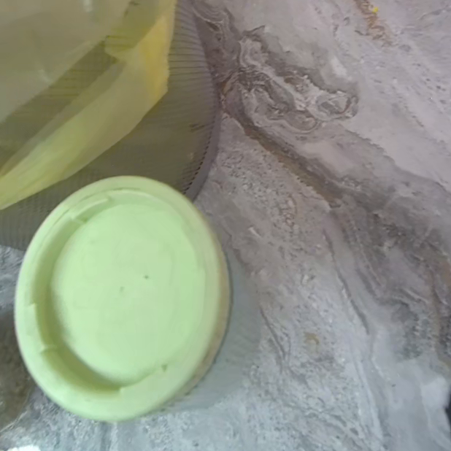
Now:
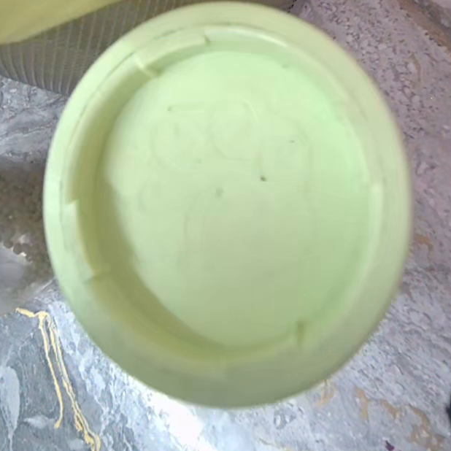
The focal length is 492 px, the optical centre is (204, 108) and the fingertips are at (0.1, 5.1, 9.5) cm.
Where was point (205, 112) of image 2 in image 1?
[112, 241]
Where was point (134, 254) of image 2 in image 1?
[70, 334]
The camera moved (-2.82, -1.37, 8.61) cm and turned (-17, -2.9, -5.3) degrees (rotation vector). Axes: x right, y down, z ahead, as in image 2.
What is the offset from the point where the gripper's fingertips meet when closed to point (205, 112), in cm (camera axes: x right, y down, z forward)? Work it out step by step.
In image 1: (112, 241)
Lens distortion: small
Without the rotation = (112, 241) rotated by (17, 2.9, 5.3) degrees = (135, 84)
Disparity in x = 135 - 205 = -70 px
Pixels from centre = 135 - 204 = -69 px
Depth = (focal length * move right - pixels from centre * move ahead) / disparity = (492 * (-2.82) - (-69) * 8.61) / (-70) = (-1387.44 - (-594.09)) / (-70) = -793.35 / (-70) = 11.3 cm
Right of the camera = (x - centre x) * depth / focal length = (205 - 204) * 11.3 / 492 = 0.0 cm
Down from the camera = (y - centre y) * depth / focal length = (112 - 108) * 11.3 / 492 = 0.1 cm
Offset = (right, down, depth) - fingertips = (0.0, 0.1, 11.3) - (0.1, 5.1, 9.5) = (-0.1, -5.0, 1.8) cm
Between the fingers? no
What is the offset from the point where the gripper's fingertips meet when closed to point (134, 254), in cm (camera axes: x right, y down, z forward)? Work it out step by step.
In image 1: (70, 334)
Lens distortion: small, but non-square pixels can throw off triangulation
Estimated depth ≈ 10.8 cm
Right of the camera ≈ -1.5 cm
Down from the camera ≈ 3.0 cm
Offset = (right, down, depth) - fingertips = (-1.5, 3.0, 10.8) - (0.1, 5.1, 9.5) = (-1.6, -2.1, 1.3) cm
Between the fingers? no
